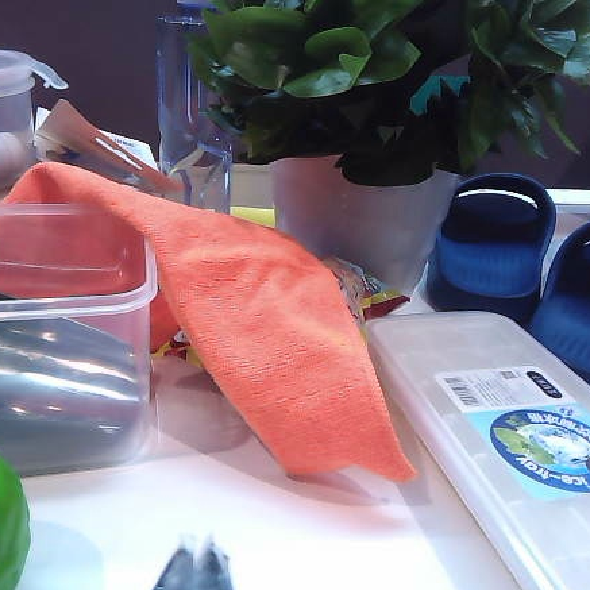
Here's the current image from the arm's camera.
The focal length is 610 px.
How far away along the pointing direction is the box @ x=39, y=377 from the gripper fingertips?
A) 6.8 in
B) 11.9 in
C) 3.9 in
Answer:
A
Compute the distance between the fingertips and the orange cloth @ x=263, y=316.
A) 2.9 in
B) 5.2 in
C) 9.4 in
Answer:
C
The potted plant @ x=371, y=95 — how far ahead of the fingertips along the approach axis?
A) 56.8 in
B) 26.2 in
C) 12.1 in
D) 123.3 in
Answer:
C
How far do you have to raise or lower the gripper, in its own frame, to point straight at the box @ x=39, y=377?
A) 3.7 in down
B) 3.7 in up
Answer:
A
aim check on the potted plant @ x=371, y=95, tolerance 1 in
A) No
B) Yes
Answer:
A
